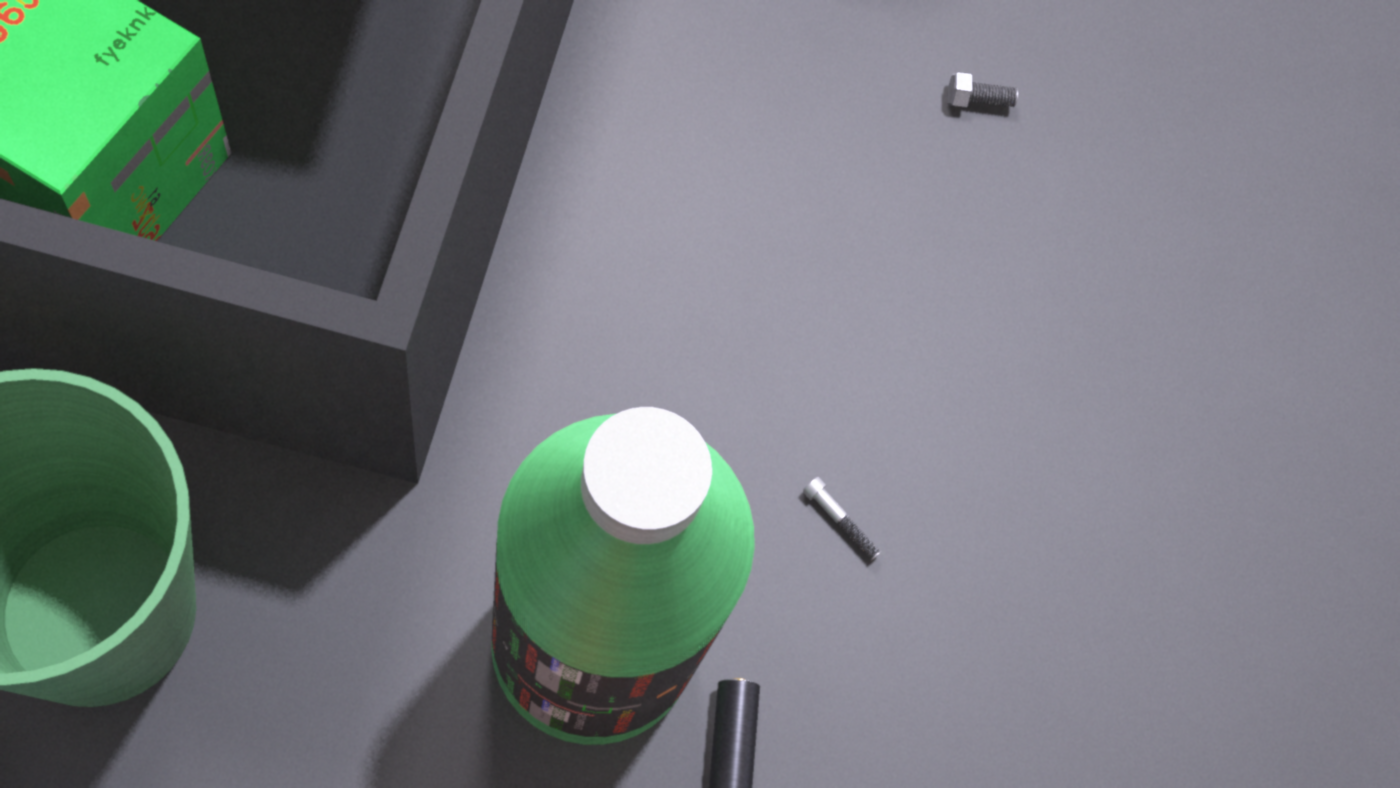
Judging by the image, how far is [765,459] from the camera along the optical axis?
0.59 meters

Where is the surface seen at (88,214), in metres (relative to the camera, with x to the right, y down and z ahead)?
(-0.196, -0.058, 0.531)

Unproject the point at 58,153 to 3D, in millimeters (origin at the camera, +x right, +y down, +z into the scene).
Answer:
(-199, -75, 512)

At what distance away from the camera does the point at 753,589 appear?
573mm

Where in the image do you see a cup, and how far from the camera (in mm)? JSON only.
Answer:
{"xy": [89, 542], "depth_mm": 545}

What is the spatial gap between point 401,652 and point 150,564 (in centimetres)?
8.7

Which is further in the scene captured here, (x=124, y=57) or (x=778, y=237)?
(x=778, y=237)

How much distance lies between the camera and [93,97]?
52.0 centimetres

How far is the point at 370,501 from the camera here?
0.57 meters

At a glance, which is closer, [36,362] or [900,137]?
[36,362]

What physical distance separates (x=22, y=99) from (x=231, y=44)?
0.380ft

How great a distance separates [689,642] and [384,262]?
0.753ft

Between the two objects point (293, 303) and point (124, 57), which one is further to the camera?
point (124, 57)

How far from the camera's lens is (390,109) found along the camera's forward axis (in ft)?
2.03

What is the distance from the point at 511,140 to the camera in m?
0.57

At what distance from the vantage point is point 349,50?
2.052ft

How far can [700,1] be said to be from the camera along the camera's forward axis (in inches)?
25.88

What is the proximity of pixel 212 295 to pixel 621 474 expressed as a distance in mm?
145
